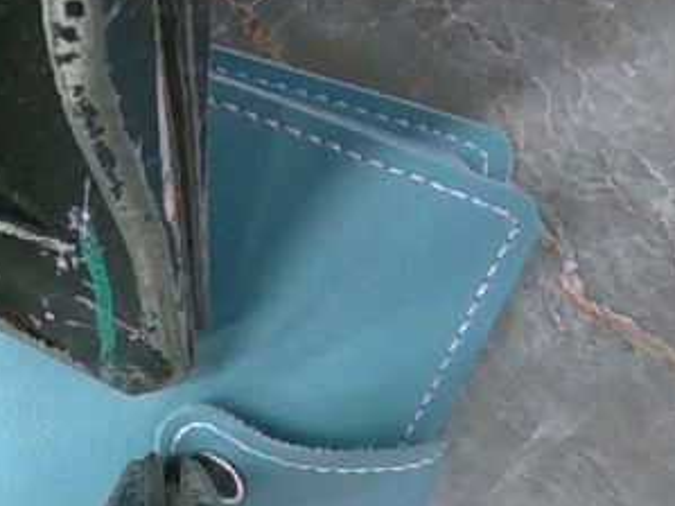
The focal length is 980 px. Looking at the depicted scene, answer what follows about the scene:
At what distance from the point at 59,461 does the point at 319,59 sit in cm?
7.3

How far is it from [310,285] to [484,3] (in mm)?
47

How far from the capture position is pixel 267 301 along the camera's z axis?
0.464 feet

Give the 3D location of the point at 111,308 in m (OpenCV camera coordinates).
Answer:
(-0.027, 0.006, 0.114)

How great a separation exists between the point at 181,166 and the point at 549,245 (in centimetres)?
7.3

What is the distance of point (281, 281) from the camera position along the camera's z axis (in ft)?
0.462

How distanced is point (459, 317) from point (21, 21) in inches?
3.19

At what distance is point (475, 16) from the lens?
148 mm

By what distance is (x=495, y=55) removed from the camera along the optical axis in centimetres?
14.9

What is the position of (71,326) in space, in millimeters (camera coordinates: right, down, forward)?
(-33, 9, 118)

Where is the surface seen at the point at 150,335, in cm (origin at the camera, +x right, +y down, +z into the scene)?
(-2.3, 1.0, 11.7)

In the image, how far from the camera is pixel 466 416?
163 millimetres

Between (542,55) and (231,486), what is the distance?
0.251 ft

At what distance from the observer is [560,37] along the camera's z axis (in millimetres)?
149

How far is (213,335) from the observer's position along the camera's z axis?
0.467 feet

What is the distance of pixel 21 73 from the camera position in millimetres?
85

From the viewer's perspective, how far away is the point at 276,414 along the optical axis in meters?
0.145

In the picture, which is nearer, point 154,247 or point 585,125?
point 154,247

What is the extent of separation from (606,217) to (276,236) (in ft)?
0.167

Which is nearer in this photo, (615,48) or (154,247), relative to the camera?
(154,247)
